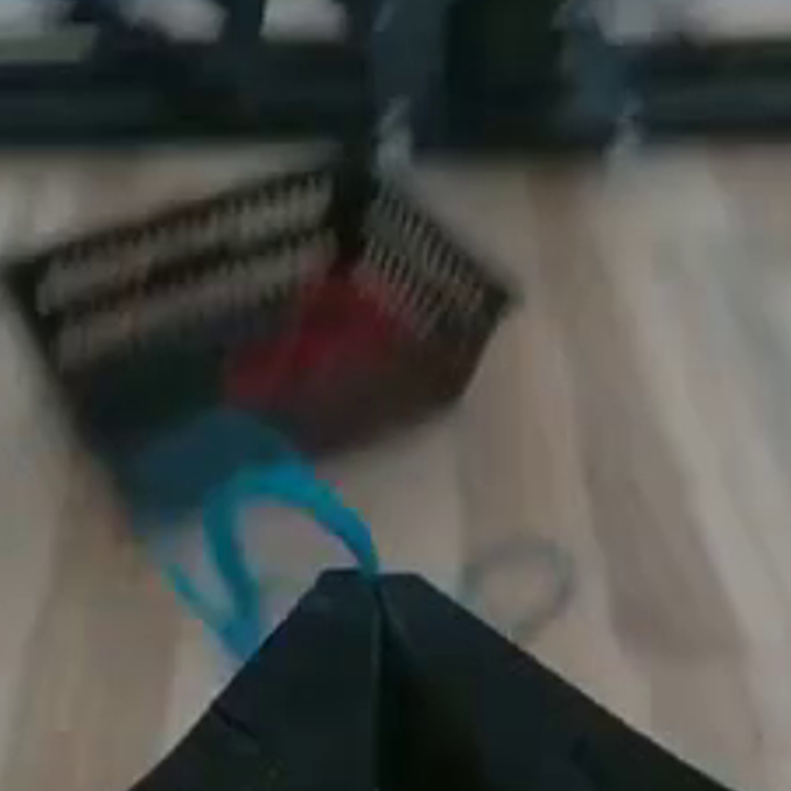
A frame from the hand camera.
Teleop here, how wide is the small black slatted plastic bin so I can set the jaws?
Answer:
15.4 centimetres
